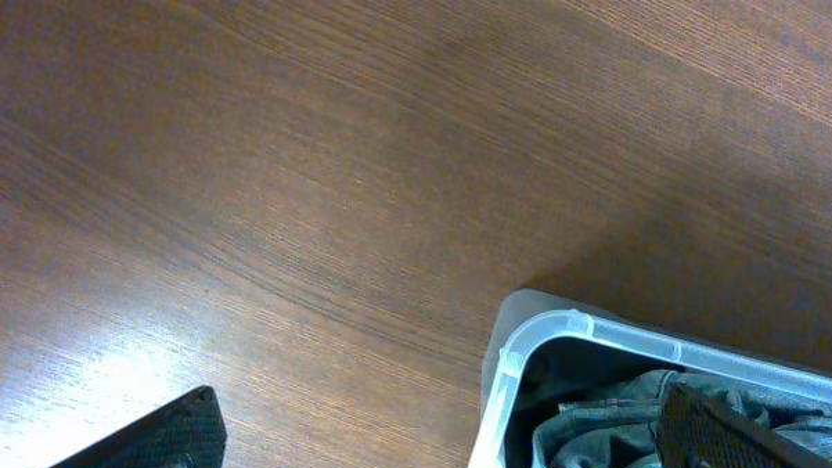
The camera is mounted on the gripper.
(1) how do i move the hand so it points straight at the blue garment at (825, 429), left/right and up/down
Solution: 6.8 inches right and 3.5 inches down.
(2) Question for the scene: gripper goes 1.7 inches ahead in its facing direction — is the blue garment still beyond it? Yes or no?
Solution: Yes.
